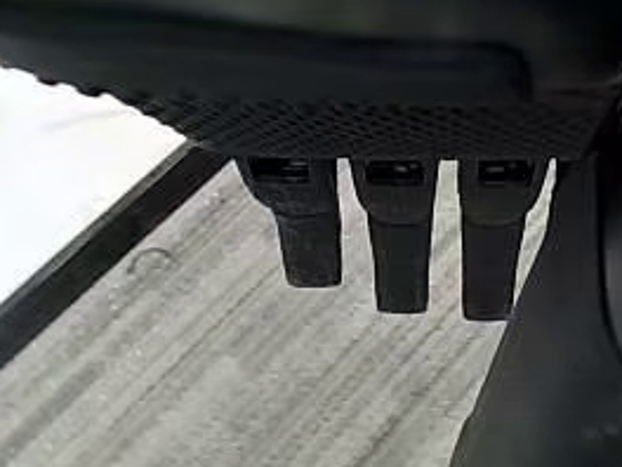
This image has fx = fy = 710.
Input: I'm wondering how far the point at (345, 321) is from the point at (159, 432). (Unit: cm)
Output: 17.0
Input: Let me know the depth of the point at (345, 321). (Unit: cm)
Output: 61.3
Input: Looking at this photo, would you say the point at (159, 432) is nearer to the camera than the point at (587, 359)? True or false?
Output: False.
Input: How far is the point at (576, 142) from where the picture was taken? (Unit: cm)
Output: 7.5
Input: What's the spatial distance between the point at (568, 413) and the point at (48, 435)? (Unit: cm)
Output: 60.5
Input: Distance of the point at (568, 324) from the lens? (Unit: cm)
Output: 7.0
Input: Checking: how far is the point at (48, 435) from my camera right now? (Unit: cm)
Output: 61.4
